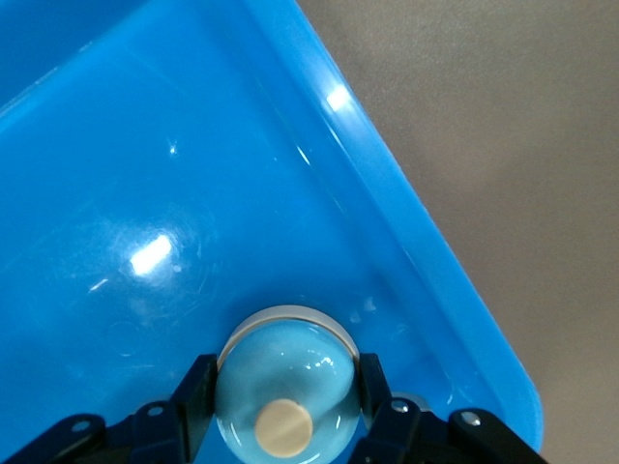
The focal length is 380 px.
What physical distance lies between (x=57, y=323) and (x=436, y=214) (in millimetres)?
175

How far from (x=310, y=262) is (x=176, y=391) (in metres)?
0.071

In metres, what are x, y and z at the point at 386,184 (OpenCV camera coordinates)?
(0.026, -0.017, 0.129)

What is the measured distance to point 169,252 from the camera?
161 millimetres

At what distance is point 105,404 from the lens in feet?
0.563

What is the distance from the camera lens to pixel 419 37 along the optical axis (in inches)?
6.03

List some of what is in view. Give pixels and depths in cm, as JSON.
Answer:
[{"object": "blue bell", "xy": [285, 387], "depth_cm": 13.1}]

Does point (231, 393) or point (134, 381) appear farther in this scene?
point (134, 381)

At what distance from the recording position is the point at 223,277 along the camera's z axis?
163mm

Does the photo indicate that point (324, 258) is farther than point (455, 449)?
Yes

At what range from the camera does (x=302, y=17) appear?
0.123m

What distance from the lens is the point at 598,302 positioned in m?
0.167

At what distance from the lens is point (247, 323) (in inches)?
6.01

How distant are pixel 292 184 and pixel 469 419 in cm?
10.3

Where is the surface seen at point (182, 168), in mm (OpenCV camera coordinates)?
(-54, -27, 155)

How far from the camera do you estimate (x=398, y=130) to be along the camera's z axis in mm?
158

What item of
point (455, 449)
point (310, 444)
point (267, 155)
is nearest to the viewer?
point (455, 449)

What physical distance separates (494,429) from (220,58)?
0.520 ft
